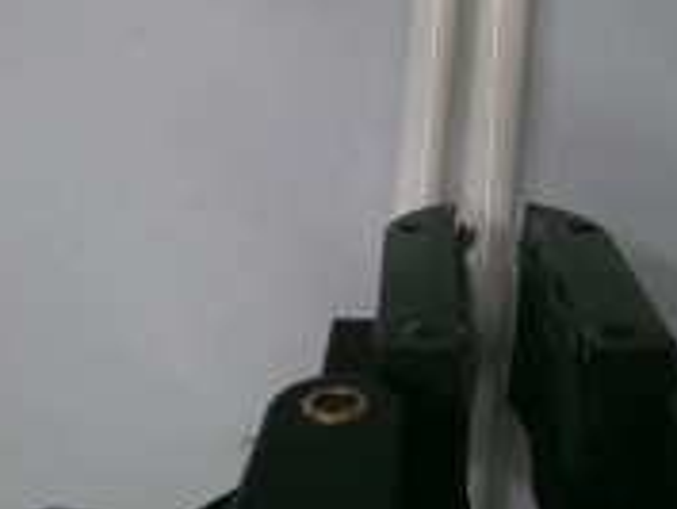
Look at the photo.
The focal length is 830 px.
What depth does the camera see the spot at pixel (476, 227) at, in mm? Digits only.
111
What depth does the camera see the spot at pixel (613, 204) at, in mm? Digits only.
113
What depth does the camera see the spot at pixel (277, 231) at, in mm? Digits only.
120
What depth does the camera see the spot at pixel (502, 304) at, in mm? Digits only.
97
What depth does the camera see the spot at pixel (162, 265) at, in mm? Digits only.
122
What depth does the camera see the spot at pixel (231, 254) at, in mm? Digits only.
121
